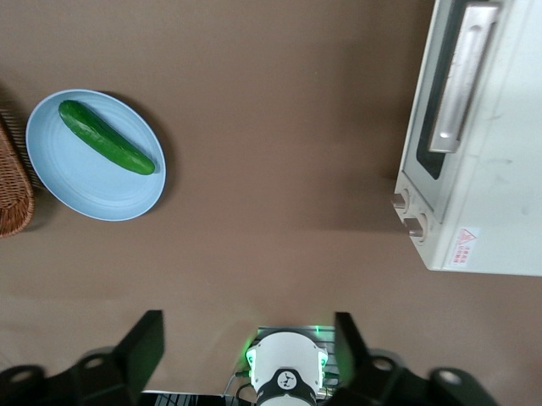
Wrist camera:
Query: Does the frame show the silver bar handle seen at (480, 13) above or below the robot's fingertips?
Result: The silver bar handle seen at (480, 13) appears above the robot's fingertips in the frame.
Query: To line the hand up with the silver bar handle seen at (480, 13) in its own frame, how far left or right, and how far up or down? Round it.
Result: Move 18 centimetres right and 20 centimetres up.
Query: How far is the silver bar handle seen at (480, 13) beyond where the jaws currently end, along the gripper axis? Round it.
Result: Approx. 15 centimetres.
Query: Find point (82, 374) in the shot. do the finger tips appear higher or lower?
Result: In the shot, the finger tips appear higher than point (82, 374).
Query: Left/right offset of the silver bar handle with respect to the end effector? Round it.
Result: Roughly 18 centimetres right.
